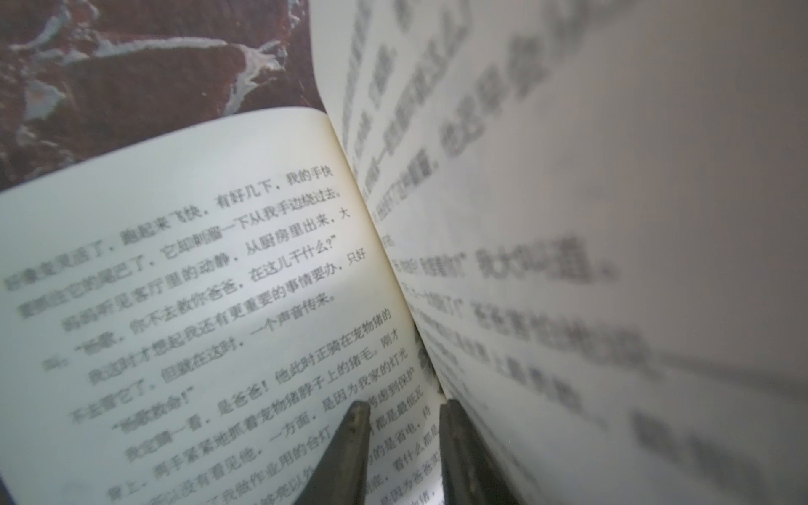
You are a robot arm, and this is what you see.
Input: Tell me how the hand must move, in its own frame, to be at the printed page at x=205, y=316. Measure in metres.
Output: left: 0.056 meters, up: 0.036 meters and forward: 0.002 meters
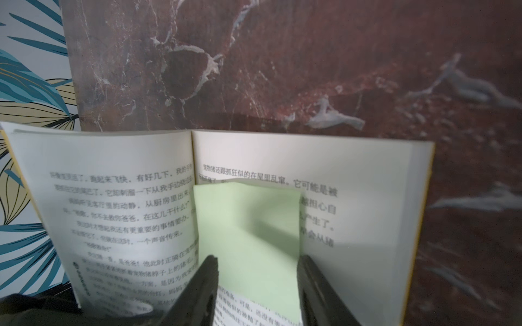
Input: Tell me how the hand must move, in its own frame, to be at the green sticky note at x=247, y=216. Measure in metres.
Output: left: 0.006 meters, up: 0.011 meters and forward: 0.021 meters
